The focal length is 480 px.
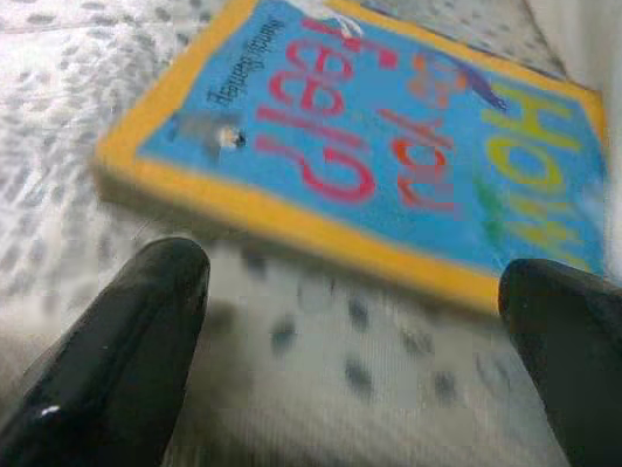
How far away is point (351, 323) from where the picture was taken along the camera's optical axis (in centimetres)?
11.5

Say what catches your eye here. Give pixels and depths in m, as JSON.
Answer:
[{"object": "book", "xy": [357, 146], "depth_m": 0.156}]

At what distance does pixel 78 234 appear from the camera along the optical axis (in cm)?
11.7

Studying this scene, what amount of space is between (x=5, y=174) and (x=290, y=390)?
0.093 m

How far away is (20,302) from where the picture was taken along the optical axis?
0.342 ft

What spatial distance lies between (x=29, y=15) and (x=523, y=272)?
189 mm

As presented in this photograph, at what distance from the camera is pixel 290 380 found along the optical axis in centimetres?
10.4

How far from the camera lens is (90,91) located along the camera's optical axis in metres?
0.155

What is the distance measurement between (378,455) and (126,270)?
0.064 metres

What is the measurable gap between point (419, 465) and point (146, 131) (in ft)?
0.365

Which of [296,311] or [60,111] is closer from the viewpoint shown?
[296,311]

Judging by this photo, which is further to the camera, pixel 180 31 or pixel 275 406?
pixel 180 31

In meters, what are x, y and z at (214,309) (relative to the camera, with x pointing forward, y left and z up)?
(0.111, 0.022, -0.018)

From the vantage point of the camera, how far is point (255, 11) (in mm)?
202

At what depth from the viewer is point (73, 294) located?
0.107m

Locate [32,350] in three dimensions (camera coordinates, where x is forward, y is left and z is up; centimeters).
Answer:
(9.8, 5.7, -2.4)

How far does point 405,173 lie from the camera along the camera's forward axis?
15.2cm

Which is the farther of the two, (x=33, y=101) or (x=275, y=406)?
(x=33, y=101)
